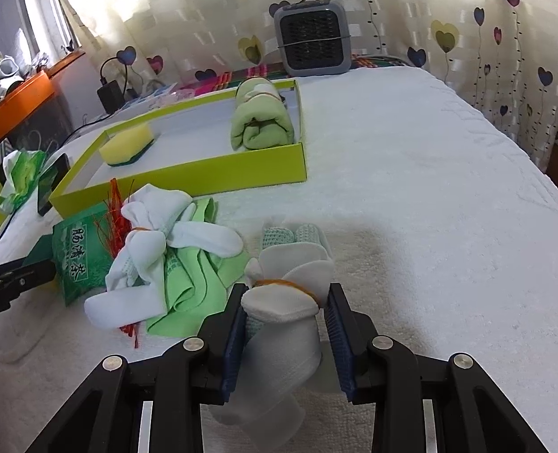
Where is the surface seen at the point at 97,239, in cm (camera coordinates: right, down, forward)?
(-13.7, 1.0, 17.4)

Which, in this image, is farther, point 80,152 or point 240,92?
point 80,152

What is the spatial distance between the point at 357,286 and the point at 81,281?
187 mm

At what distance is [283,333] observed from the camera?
9.0 centimetres

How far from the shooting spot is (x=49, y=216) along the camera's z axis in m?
0.272

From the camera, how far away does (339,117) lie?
0.271m

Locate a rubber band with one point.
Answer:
(289, 284)

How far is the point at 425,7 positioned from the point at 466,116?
1.173 ft

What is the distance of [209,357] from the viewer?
0.075 m

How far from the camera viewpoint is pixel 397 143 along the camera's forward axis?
8.73 inches

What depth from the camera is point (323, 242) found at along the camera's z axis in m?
0.127

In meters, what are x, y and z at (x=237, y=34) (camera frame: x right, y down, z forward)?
(-0.088, -0.393, 0.459)

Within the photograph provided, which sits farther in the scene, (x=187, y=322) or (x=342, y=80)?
(x=342, y=80)

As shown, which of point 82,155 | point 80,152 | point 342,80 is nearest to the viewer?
point 82,155

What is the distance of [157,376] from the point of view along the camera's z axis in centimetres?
6.2

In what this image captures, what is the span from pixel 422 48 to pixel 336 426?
602 millimetres

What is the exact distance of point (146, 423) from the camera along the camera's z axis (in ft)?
0.335

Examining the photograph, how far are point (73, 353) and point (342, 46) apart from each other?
0.494 metres
